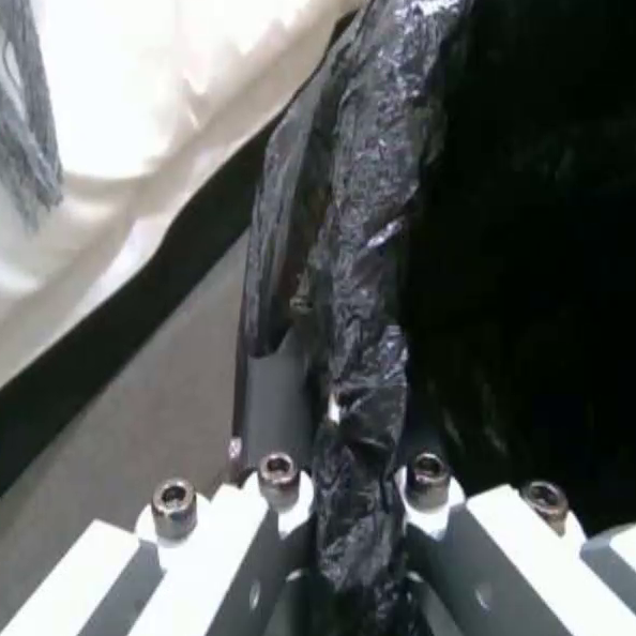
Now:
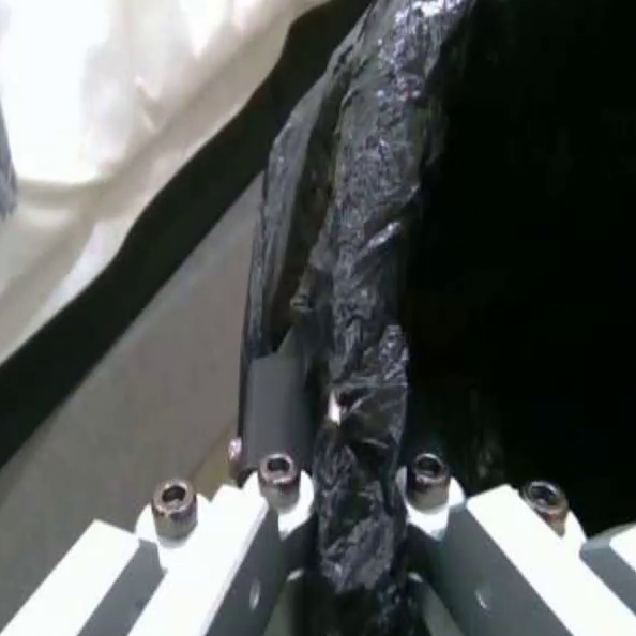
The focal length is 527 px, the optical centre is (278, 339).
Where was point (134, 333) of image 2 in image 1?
[166, 332]
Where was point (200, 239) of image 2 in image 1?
[235, 239]
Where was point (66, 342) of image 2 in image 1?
[99, 338]
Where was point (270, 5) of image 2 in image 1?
[318, 2]
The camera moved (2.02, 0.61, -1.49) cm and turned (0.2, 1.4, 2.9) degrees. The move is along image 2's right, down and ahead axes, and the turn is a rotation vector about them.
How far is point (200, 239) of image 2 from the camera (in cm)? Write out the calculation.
Match in image 1: (235, 239)
Lens distortion: small, but non-square pixels can throw off triangulation
Estimated depth: about 52.2 cm
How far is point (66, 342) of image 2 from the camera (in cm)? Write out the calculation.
Match in image 1: (99, 338)
Lens distortion: small
Corrected for the turn = (99, 338) rotated by (-0.2, -1.4, -2.9) degrees = (85, 349)
Disparity in x = 85 - 66 = 19 px
Pixels from centre = 85 - 278 = -193 px
Depth = (focal length * move right - pixels from centre * move ahead) / disparity = (527 * 2.02 - (-193) * (-1.49)) / 19 = (1064.54 - 287.57) / 19 = 776.97 / 19 = 40.9 cm
